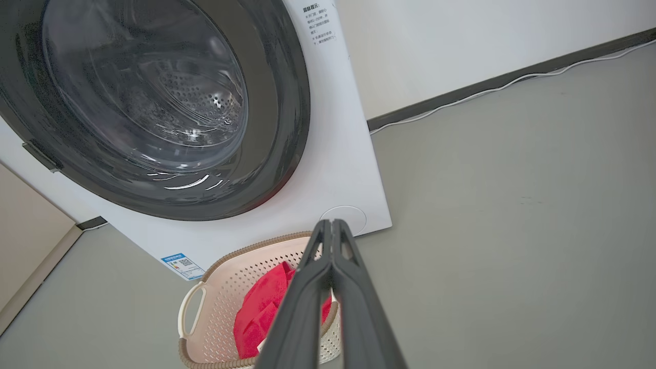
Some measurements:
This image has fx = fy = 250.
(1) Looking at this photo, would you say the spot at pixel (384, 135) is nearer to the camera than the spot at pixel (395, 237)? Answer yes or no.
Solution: No.
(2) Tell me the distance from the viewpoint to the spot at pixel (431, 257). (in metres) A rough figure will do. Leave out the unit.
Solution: 0.56
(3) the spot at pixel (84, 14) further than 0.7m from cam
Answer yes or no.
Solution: No.
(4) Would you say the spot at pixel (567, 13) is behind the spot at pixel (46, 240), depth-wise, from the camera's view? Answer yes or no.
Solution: No.
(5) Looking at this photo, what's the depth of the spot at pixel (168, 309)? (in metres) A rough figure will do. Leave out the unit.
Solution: 0.72
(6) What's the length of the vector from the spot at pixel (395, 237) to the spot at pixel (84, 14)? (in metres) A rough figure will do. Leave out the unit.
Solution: 0.70
